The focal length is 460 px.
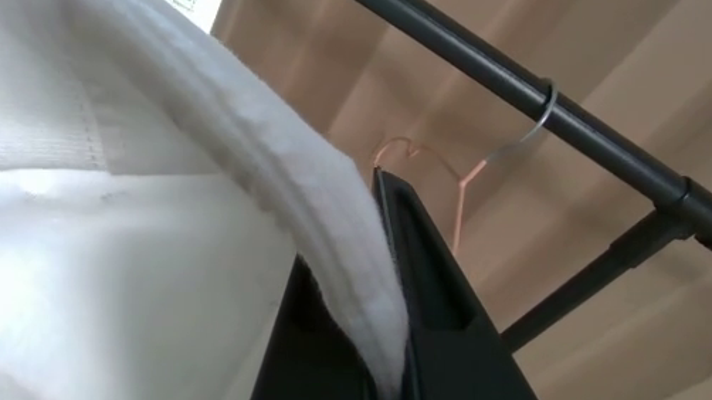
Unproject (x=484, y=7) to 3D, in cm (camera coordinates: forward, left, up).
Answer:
(51.1, -14.0, 21.0)

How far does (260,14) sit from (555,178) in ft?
1.368

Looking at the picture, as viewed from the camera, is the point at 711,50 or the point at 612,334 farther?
the point at 612,334

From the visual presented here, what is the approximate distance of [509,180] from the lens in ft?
1.950

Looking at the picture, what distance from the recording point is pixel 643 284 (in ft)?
2.015

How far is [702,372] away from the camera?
0.658 m

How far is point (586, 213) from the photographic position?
1.911 ft

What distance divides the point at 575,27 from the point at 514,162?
0.163 m

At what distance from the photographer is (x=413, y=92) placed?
59.0 cm

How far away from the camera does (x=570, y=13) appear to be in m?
0.494

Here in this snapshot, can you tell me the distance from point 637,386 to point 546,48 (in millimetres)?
525

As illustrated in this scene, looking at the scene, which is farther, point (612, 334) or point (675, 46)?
point (612, 334)

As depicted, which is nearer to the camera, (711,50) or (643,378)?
(711,50)

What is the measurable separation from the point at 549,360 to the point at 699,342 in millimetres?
194

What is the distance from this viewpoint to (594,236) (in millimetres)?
592

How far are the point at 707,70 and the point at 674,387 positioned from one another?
0.462 m

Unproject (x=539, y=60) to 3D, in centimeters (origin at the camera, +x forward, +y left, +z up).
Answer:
(52.6, -20.5, 15.6)

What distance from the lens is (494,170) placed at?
0.593 metres

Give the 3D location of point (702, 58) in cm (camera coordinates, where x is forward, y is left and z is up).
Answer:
(48.4, -35.3, 14.4)

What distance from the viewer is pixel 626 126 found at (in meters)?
0.535

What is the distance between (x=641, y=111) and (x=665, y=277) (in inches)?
8.91
